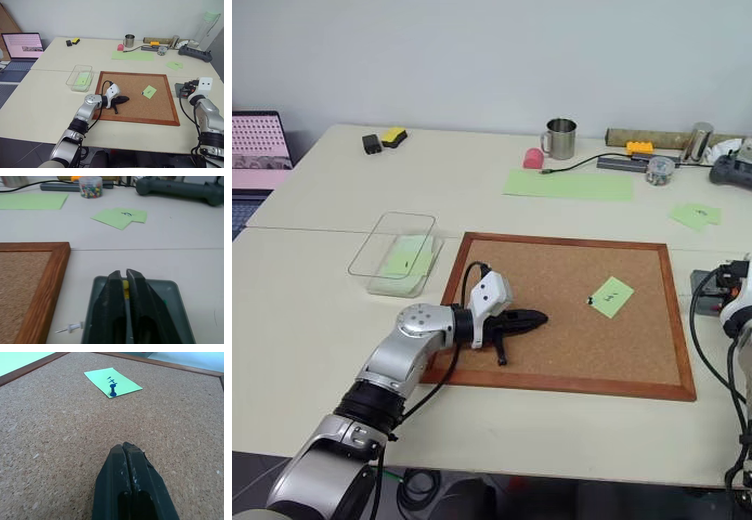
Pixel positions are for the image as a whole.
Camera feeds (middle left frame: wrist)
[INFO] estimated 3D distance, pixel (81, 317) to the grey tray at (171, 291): 9.8 cm
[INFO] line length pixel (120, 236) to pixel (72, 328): 16.2 cm
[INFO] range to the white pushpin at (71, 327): 12.3 cm
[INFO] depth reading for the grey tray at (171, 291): 14.9 cm
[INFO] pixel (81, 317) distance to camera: 13.0 cm
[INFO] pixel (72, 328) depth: 12.2 cm
